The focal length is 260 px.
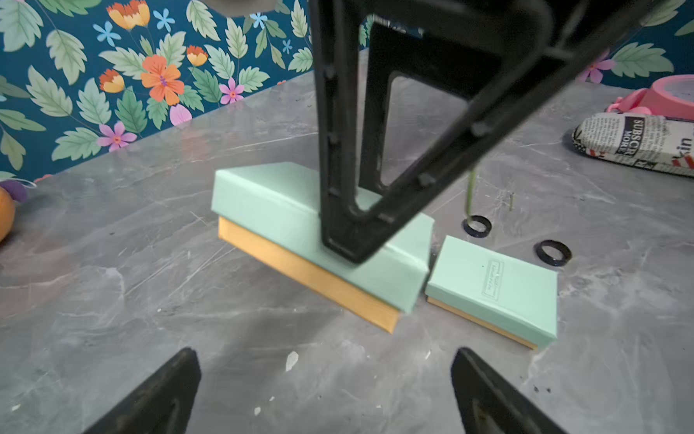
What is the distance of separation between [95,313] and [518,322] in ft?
1.140

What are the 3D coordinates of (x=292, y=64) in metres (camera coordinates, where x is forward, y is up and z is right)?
(0.605, 0.336, -0.131)

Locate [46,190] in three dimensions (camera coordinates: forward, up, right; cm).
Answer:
(37.1, 3.9, -46.1)

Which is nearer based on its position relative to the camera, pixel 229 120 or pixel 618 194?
pixel 618 194

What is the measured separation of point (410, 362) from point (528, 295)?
0.093 metres

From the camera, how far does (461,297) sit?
19.7 centimetres

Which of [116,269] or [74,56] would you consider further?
[74,56]

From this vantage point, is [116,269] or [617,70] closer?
[116,269]

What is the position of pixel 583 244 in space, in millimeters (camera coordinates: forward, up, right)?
(252, -23, 211)

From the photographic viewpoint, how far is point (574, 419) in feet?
0.555

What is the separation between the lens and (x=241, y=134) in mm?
442

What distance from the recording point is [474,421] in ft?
0.302

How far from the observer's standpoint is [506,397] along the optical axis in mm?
79

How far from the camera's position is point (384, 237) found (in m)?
0.075

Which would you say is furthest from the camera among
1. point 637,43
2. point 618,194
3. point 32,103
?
point 637,43

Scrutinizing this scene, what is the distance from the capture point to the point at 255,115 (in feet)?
1.607

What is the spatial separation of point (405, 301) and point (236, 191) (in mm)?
66

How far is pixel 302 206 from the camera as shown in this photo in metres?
0.085

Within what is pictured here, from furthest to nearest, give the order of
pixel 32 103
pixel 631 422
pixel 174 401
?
pixel 32 103
pixel 631 422
pixel 174 401

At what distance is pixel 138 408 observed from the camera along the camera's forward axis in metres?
0.059

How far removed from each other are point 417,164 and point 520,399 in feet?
0.224

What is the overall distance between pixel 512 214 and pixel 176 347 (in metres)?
0.332

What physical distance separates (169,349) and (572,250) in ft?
1.160
